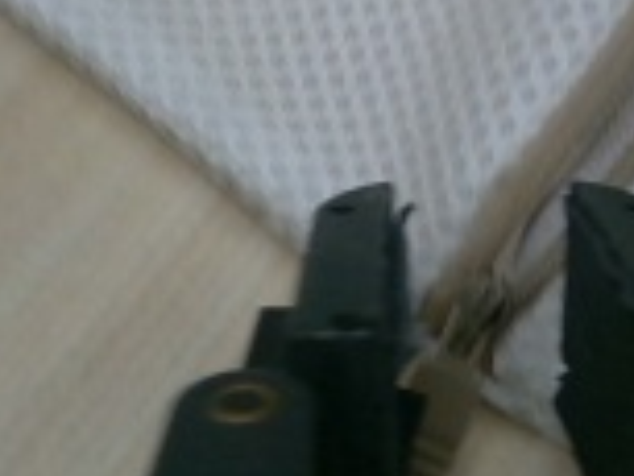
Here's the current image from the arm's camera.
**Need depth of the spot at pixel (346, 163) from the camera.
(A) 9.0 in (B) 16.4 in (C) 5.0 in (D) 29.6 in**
(C) 5.0 in

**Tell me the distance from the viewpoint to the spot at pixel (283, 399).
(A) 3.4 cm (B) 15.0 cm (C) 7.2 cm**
(C) 7.2 cm

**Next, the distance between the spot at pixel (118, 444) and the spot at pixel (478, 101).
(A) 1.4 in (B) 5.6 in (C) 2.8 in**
(C) 2.8 in

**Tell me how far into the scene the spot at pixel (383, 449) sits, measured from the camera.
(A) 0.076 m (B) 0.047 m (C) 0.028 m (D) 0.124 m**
(A) 0.076 m

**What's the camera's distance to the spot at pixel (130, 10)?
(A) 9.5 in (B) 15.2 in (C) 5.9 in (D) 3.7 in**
(C) 5.9 in

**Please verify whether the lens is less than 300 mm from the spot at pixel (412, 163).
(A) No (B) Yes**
(B) Yes

